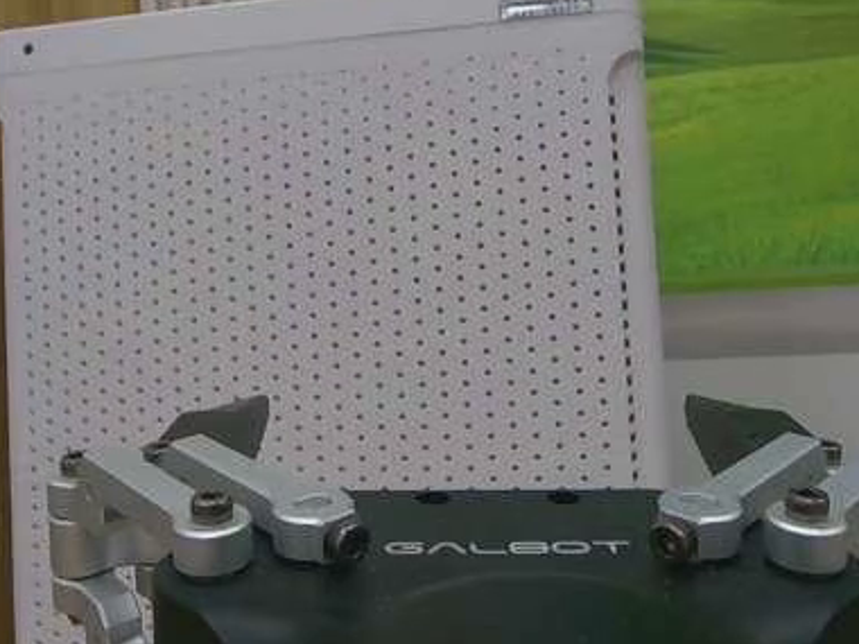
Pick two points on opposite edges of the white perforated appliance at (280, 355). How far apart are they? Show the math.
Actual span: about 53.7 cm
Endpoints: (9, 377), (655, 325)
Apparent span = sqrt((655 - 9)^2 + (377 - 325)^2) = 648 px
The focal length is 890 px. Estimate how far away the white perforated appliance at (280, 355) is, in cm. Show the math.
Depth = focal length * actual span / apparent span = 890 * 53.7 / 648 = 73.8 cm
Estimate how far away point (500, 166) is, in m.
0.672
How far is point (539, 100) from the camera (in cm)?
66.8
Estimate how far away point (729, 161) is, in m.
1.124
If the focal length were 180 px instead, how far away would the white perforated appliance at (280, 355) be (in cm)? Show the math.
Depth = focal length * actual span / apparent span = 180 * 53.7 / 648 = 14.9 cm
